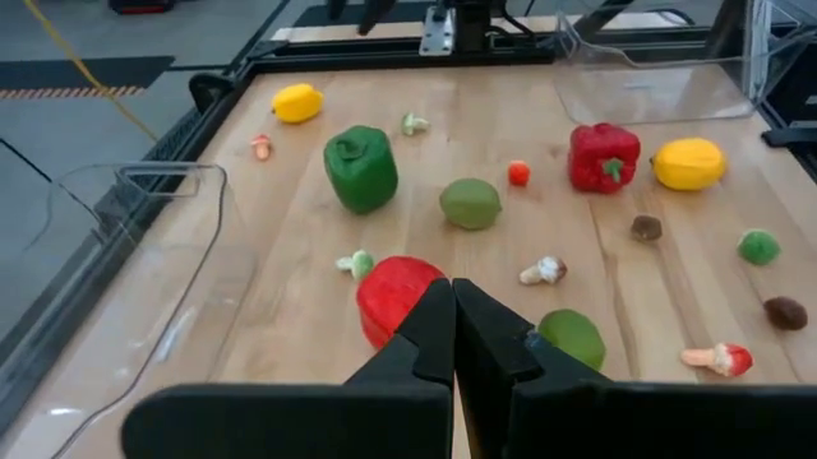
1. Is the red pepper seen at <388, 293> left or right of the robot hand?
Left
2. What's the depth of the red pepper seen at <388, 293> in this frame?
Approx. 30.5 cm
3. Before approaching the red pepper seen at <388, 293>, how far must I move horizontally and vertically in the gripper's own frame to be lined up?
Left 2.8 cm; down 9.1 cm
